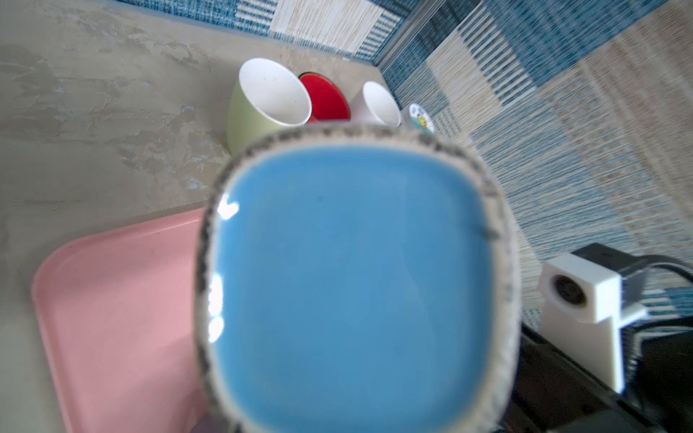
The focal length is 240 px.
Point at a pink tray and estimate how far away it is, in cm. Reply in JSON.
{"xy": [112, 291], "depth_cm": 20.8}
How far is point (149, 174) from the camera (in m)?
0.26
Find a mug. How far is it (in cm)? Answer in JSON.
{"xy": [256, 112], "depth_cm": 24.3}
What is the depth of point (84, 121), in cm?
24.3
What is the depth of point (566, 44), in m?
0.45
